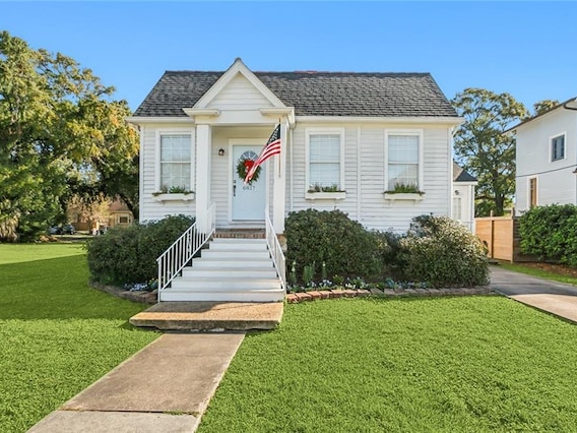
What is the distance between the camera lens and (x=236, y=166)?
9.30 meters

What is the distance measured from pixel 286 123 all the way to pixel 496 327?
5879mm

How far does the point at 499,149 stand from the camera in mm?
29091

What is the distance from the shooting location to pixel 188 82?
34.4 ft

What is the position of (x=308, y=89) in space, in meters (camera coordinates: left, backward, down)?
(-0.60, -10.13, -3.81)

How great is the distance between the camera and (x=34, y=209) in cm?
2192

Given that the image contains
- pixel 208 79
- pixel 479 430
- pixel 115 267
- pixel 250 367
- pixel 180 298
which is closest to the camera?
pixel 479 430

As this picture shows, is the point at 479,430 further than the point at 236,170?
No

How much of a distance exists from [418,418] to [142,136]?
9194 mm

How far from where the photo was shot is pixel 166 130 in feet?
30.4

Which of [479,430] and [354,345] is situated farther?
[354,345]

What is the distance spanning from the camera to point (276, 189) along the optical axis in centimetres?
776

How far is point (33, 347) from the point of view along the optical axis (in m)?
4.23

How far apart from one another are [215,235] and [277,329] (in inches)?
157

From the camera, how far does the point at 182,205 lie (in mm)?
9259

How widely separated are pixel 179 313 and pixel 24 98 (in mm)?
23146

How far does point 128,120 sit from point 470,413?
9.55 meters

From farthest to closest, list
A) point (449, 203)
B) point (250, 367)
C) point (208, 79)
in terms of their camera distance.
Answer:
point (208, 79)
point (449, 203)
point (250, 367)

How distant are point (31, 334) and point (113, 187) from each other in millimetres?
25874

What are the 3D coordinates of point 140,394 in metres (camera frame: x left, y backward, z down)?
(1.33, -3.08, 1.60)

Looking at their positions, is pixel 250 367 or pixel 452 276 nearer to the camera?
pixel 250 367

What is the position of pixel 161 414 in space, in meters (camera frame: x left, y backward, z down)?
(1.03, -2.78, 1.61)

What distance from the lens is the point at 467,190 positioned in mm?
16673
